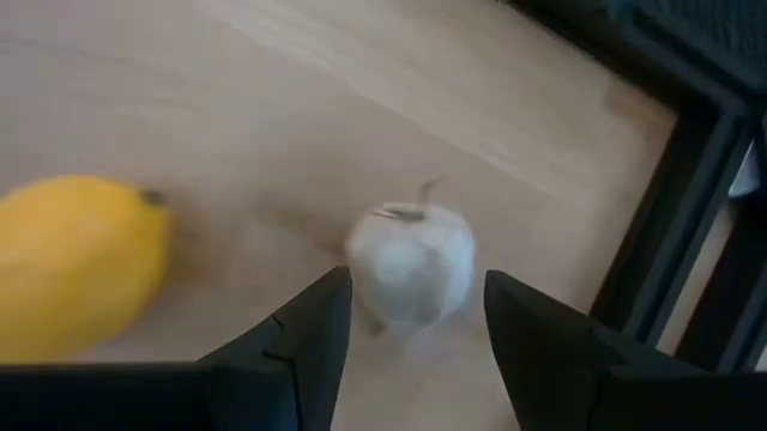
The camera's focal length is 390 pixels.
fingertips to the black frame rail at (671, 228) under 6 centimeters? Format: JSON
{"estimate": false}
